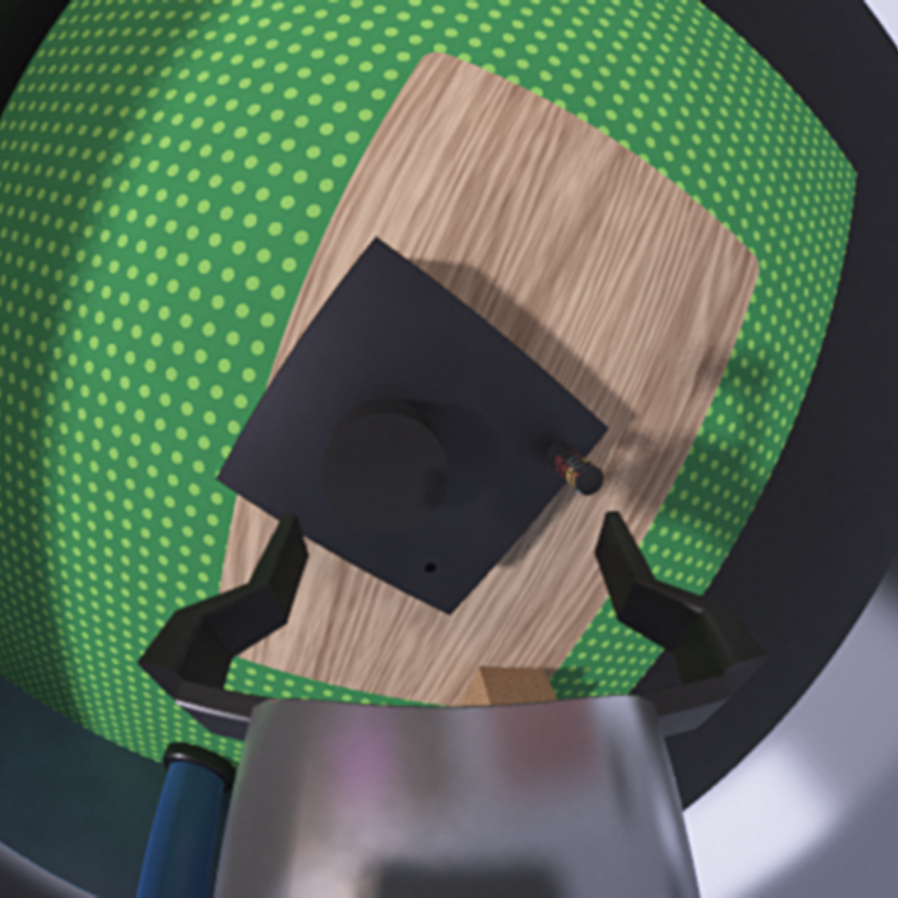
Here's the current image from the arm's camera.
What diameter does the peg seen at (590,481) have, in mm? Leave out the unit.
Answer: 14
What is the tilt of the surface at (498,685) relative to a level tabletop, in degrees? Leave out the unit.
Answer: 90
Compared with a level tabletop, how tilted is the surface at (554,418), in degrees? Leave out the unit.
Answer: 0
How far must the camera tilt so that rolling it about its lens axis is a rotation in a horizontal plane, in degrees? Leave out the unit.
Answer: 20
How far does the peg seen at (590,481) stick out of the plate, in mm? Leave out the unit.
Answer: 36
